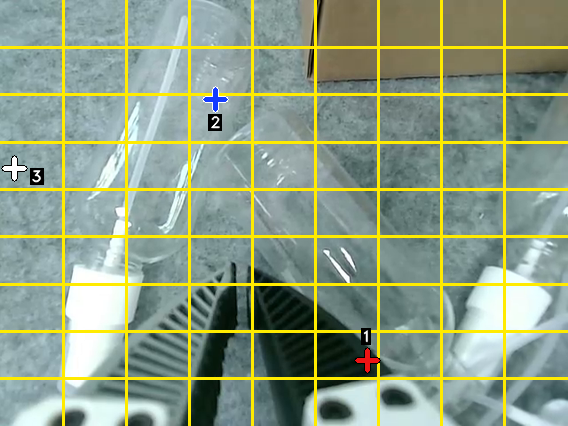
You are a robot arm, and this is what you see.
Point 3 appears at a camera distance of 18.5 centimetres.
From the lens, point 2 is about 19.3 centimetres away.
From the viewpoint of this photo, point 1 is 8.6 centimetres away.
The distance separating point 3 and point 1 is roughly 18.1 centimetres.
